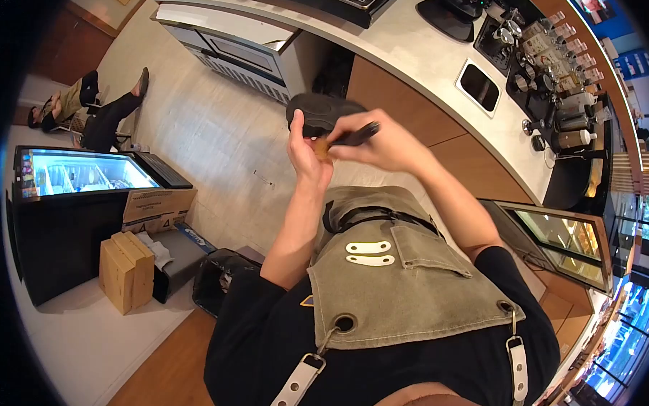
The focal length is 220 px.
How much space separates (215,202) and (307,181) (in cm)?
135.0

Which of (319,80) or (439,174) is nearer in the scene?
(439,174)

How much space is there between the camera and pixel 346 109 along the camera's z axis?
452mm

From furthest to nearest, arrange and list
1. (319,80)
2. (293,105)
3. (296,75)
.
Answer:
(319,80) → (296,75) → (293,105)

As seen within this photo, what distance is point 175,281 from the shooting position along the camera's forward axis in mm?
926

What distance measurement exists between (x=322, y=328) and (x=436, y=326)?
0.11 m

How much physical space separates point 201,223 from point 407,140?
5.295ft

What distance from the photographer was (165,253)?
954 mm

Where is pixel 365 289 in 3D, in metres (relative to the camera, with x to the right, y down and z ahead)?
(0.044, 0.095, 0.226)

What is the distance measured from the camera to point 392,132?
11.36 inches

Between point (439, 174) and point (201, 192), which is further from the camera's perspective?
point (201, 192)

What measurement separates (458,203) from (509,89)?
63.9 cm

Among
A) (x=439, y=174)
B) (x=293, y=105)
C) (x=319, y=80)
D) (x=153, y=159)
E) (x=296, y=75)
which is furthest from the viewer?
(x=153, y=159)

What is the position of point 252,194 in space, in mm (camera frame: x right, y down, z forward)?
(-501, -57, 1484)

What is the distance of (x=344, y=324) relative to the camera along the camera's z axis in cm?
19.5

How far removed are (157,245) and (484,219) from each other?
53.61 inches

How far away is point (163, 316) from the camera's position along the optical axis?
0.82 m

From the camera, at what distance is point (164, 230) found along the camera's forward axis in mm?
1226

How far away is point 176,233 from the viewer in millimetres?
1277

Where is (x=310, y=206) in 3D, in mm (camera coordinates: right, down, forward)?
(-24, 6, 390)

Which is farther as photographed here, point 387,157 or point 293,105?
point 293,105

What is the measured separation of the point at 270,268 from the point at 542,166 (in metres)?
0.99

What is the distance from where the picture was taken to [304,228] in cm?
39.5
